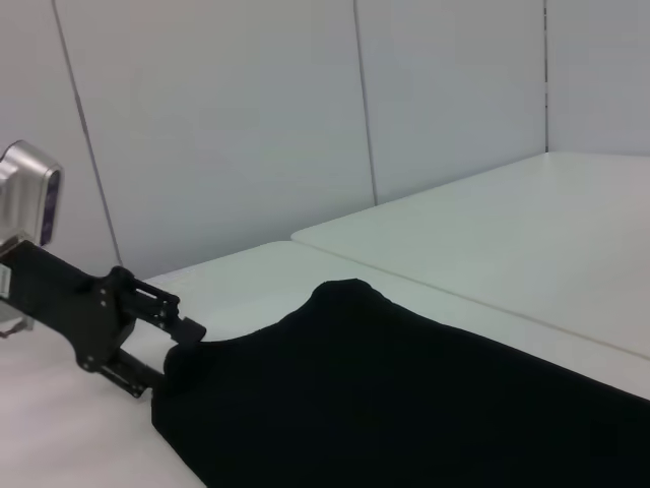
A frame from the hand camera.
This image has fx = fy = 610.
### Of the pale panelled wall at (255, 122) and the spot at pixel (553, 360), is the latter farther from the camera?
No.

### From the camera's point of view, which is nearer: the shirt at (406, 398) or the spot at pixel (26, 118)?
The shirt at (406, 398).

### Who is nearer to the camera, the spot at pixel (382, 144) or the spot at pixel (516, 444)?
The spot at pixel (516, 444).

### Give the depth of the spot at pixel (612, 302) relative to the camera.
53.2 centimeters.

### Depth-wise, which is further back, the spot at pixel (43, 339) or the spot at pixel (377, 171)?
The spot at pixel (377, 171).

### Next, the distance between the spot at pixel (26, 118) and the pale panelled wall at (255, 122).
28.5 centimeters.

